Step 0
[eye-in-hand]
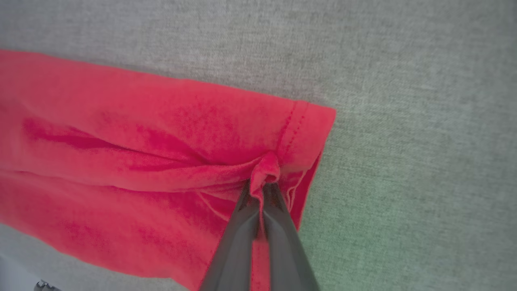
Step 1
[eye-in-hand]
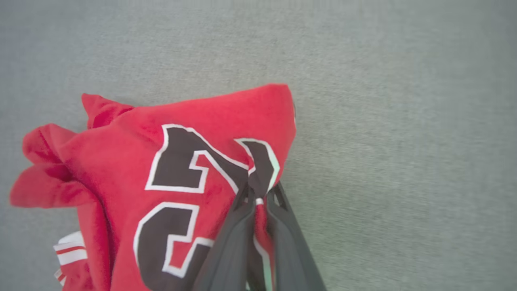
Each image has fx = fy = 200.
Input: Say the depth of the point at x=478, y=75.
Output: 173mm.
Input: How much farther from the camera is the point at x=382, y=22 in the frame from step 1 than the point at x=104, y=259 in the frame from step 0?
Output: 71mm.
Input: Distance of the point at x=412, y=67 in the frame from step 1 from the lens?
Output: 179mm.
